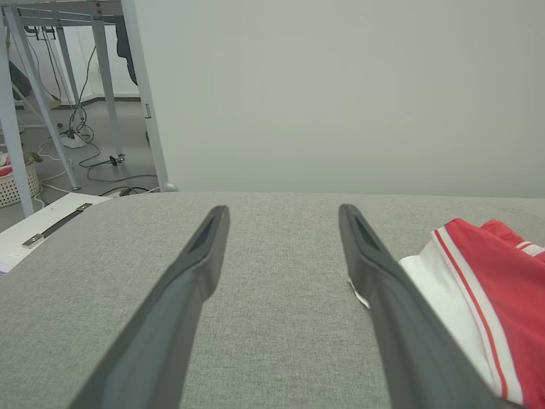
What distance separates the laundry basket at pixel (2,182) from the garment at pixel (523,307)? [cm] About 152.9 centimeters apart.
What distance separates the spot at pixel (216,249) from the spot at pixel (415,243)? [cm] About 32.1 centimeters apart.
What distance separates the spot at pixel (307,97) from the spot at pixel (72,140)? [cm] About 180.3 centimeters apart.
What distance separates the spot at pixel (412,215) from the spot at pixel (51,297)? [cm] About 45.8 centimeters apart.
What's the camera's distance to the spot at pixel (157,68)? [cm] Somewhere near 59.4 centimeters.
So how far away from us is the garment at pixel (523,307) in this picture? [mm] The depth is 230 millimeters.
